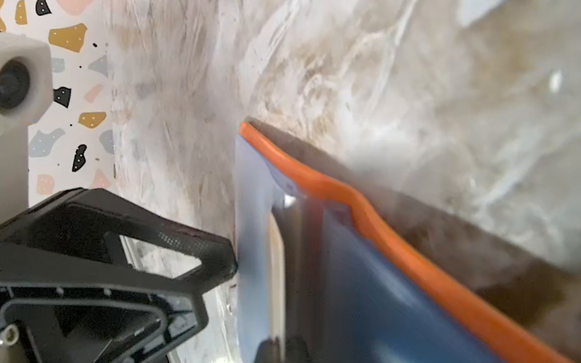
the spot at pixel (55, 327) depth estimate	0.161 m
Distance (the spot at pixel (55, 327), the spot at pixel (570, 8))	0.178 m
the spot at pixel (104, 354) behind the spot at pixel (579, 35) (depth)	0.118 m
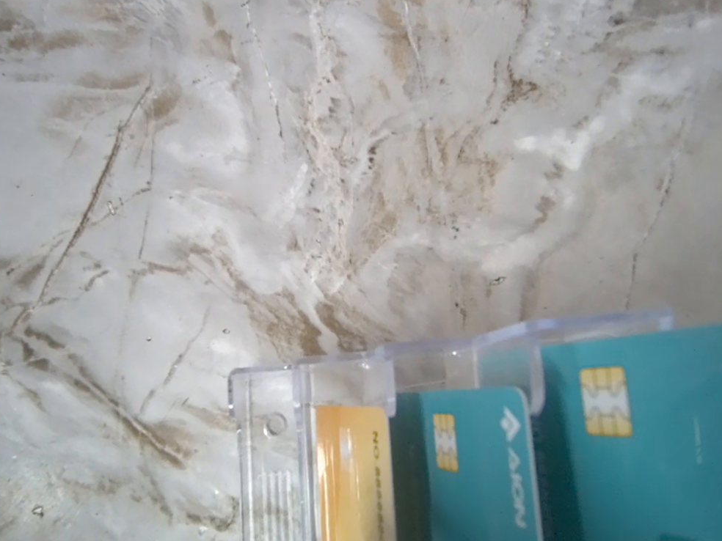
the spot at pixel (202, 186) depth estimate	0.196 m
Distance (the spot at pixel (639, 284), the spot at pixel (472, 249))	0.061 m
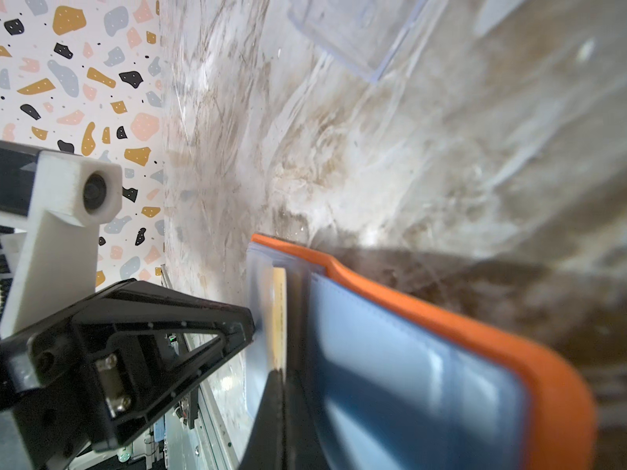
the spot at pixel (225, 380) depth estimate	0.223 m
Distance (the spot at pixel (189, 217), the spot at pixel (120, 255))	0.402 m
